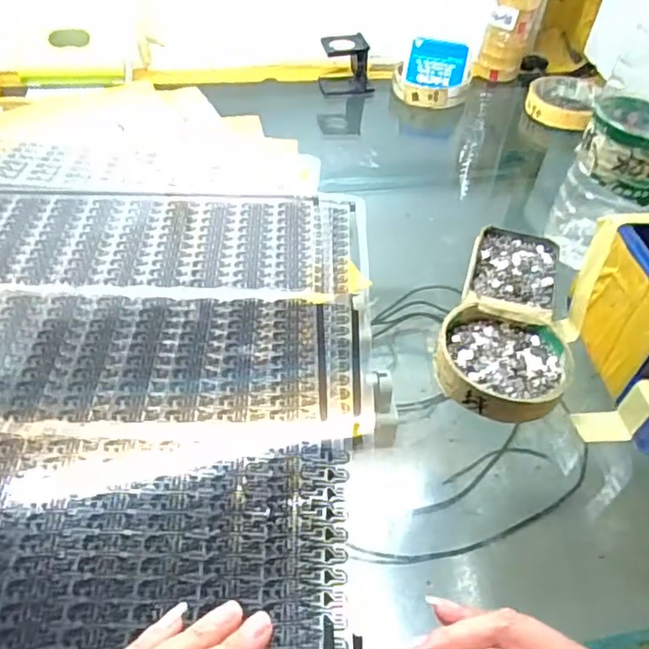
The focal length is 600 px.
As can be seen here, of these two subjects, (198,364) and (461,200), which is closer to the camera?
(198,364)

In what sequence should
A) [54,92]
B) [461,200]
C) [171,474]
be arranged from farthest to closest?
[461,200] → [54,92] → [171,474]

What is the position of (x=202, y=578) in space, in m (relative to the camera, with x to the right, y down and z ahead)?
(-0.058, 0.120, 0.281)

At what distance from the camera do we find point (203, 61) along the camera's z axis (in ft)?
2.18

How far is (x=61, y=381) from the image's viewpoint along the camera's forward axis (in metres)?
0.34

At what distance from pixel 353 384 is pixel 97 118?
0.38 meters

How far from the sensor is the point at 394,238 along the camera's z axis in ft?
2.50

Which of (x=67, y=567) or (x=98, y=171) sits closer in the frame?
(x=67, y=567)

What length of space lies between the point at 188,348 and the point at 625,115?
0.35 m

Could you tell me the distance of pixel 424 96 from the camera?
629mm

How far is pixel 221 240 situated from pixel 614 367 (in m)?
0.28

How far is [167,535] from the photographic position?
0.951 ft

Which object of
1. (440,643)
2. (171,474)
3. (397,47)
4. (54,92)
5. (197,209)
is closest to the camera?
(440,643)

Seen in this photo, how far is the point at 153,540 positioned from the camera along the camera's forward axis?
288mm

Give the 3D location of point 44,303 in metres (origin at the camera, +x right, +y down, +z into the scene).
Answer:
(-0.181, -0.013, 0.386)

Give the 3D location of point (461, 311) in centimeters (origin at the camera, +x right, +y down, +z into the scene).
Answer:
(9.1, -0.9, 39.5)

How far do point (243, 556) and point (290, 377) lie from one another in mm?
105

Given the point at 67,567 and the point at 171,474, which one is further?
the point at 171,474

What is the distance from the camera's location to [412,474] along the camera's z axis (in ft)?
1.70

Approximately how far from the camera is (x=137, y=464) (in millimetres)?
308

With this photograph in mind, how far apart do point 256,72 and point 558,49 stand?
0.38 meters

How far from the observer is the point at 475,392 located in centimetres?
35.0

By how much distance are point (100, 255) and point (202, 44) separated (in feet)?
1.17
